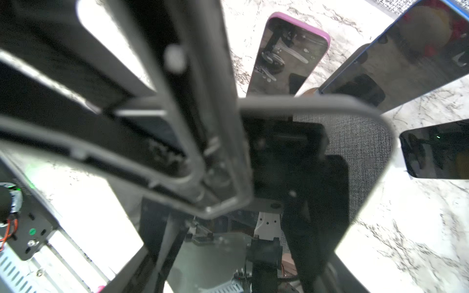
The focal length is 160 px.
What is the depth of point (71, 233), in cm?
29.0
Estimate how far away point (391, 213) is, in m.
0.288
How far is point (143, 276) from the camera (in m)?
0.061
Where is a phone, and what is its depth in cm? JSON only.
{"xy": [293, 46], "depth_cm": 18.2}
